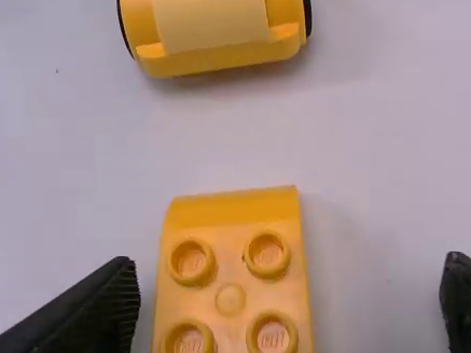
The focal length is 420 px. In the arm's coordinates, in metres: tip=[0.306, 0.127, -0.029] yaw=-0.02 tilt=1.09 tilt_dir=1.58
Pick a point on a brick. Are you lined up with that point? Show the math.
Brick: at (231, 291)
Where the gripper would land if it went straight down: (287, 278)
Gap right in the picture ~ -0.011 m
Gap up in the picture ~ -0.005 m
Picture right, in the arm's axes = (cos(yaw), sin(yaw)) = (cos(-0.02), sin(-0.02)) = (1.000, -0.020)
Picture up, in the arm's axes = (-sin(yaw), cos(yaw)) = (0.020, 1.000)
Move = gap right * picture right + gap up * picture up = -0.011 * (1.000, -0.020) + (-0.005) * (0.020, 1.000) = (-0.011, -0.005) m
Goal = tip + move = (0.306, 0.127) + (-0.011, -0.005) = (0.295, 0.122) m
Length of the move = sqrt((-0.011)**2 + (-0.005)**2) = 0.012 m
Lined up (within 0.02 m)? 0.012 < 0.02, so yes
